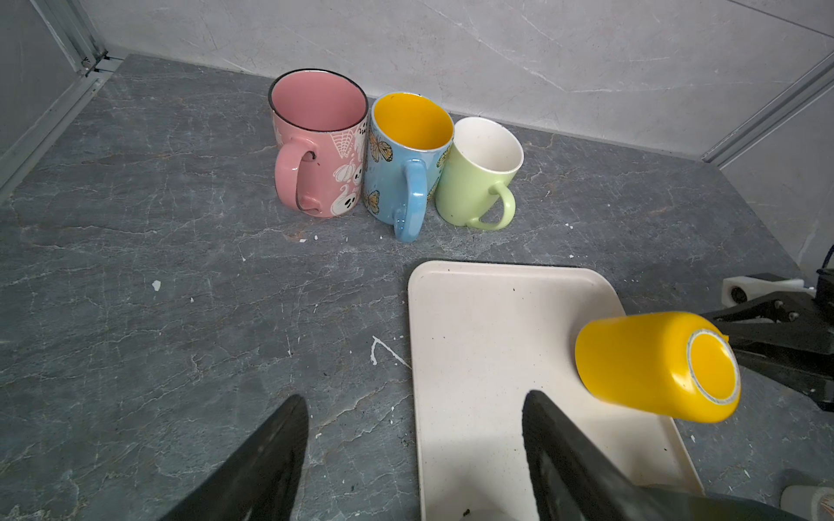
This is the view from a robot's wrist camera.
Query: What's the camera depth reading for the beige tray in cm?
Result: 32.3 centimetres
Query: Looking at the picture, what's the actual width of the blue butterfly mug @ [412, 127] in cm?
Result: 7.6 centimetres
Query: Checking: how far is the blue butterfly mug @ [412, 127] from my camera right now in cm?
Result: 32.8 centimetres
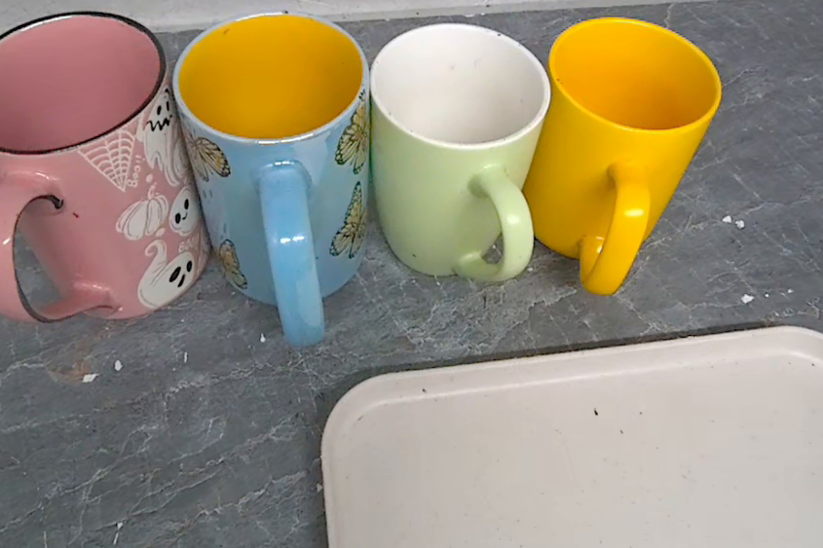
Query: What's the camera depth reading for the yellow mug @ [633, 81] in cm?
Result: 34.9 centimetres
Query: Looking at the picture, what's the actual width of the yellow mug @ [633, 81] in cm?
Result: 7.1 centimetres
Query: Checking: how far is the pale green mug @ [458, 85] from my camera right now in cm?
Result: 33.6 centimetres
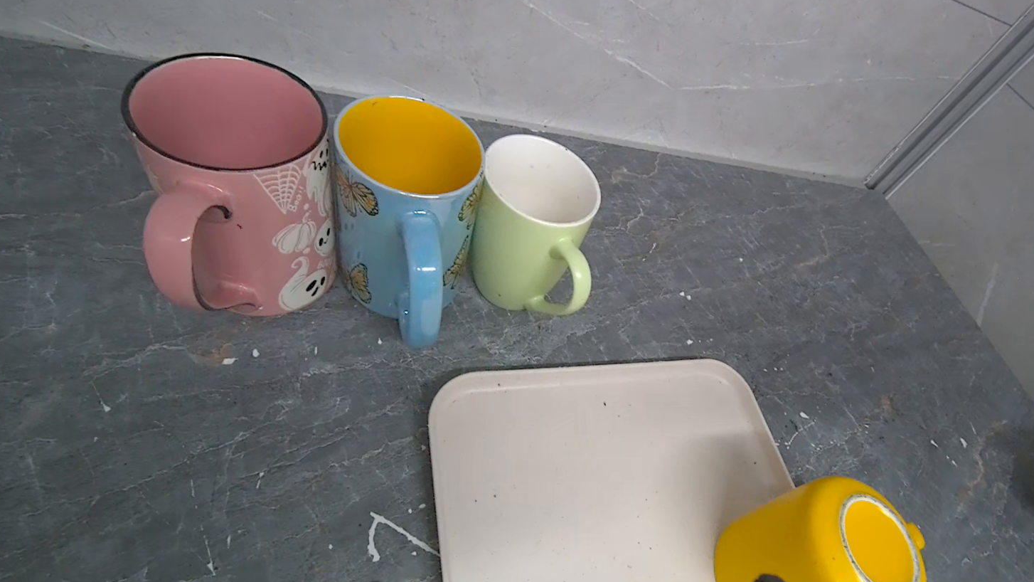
Query: What's the camera depth reading for the beige tray in cm?
Result: 33.5 centimetres
Query: Checking: how far is the pale green mug @ [542, 194] from my camera right now in cm?
Result: 36.7 centimetres
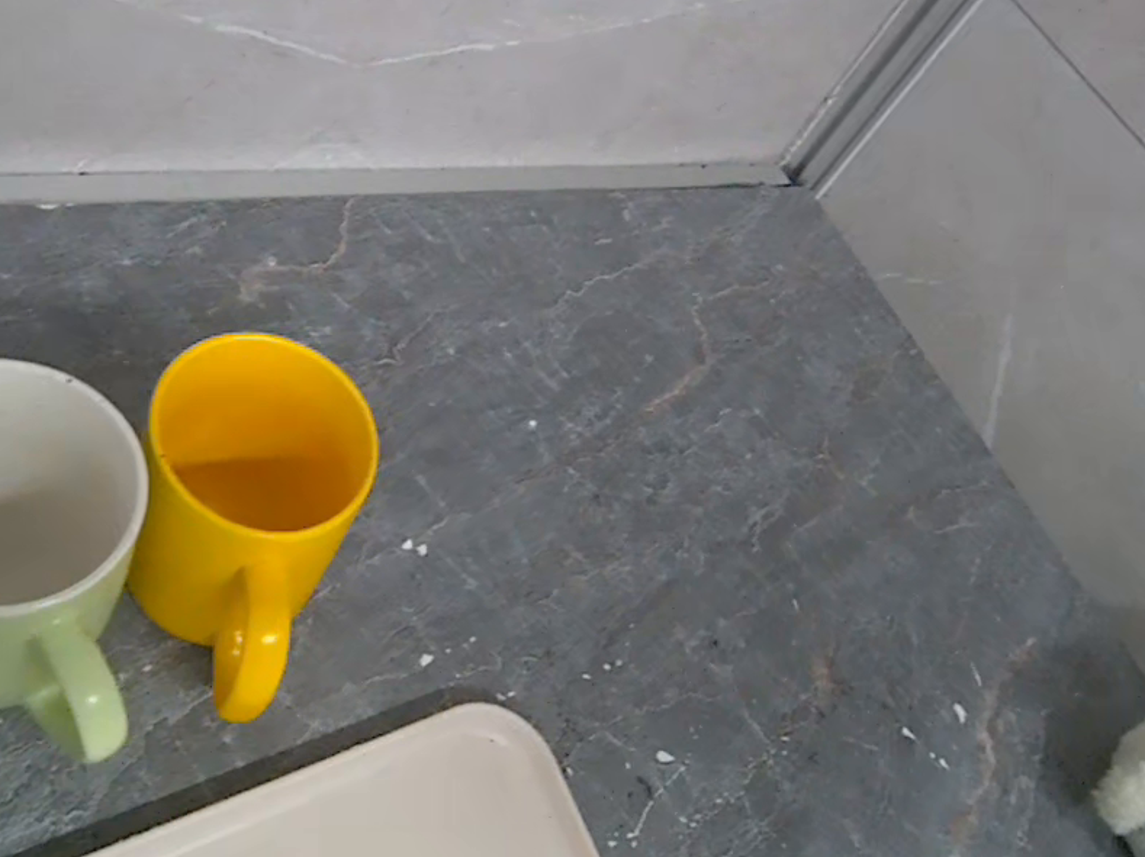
Query: What's the camera depth reading for the yellow mug in cm?
Result: 38.9 centimetres
